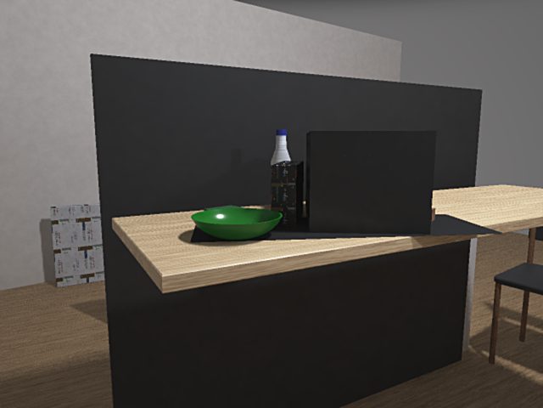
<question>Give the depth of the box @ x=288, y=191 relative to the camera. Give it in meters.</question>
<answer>0.943</answer>
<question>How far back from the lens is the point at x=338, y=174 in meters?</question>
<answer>0.876</answer>
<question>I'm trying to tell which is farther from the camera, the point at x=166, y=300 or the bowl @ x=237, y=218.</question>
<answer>point at x=166, y=300</answer>
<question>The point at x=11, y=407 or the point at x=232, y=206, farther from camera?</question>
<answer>point at x=11, y=407</answer>
